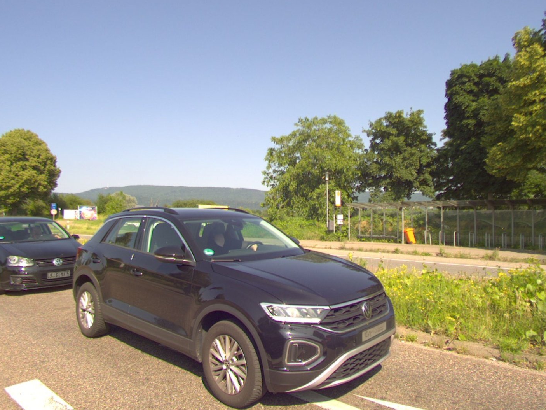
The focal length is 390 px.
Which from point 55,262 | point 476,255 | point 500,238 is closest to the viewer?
point 55,262

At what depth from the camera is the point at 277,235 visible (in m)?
4.64

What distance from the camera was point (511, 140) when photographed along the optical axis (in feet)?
68.1

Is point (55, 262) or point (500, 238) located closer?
point (55, 262)

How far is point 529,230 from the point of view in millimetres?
24717

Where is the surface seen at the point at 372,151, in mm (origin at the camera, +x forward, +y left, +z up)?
(33062, -8507, 4448)

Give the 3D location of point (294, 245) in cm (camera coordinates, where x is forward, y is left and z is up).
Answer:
(459, -26, -46)

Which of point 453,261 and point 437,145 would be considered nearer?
point 453,261

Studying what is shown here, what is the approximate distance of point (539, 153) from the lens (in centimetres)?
1782

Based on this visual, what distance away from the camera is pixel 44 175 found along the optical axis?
69.3m

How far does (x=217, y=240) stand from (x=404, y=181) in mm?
26491

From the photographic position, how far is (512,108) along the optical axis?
18955 mm

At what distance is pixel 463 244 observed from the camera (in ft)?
74.5

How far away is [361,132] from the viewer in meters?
33.2

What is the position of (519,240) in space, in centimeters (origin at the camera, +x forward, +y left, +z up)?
(2134, -1358, -192)

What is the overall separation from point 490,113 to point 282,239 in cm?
2288

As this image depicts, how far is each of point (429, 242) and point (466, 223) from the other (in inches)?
201

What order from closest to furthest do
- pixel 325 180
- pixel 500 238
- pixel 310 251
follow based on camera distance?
pixel 310 251
pixel 500 238
pixel 325 180

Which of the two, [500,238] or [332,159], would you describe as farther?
[332,159]

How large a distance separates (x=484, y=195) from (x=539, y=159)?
18.0 metres

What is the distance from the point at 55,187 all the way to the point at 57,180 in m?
1.51

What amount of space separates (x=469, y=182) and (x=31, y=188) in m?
67.6

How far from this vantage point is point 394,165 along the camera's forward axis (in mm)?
30130
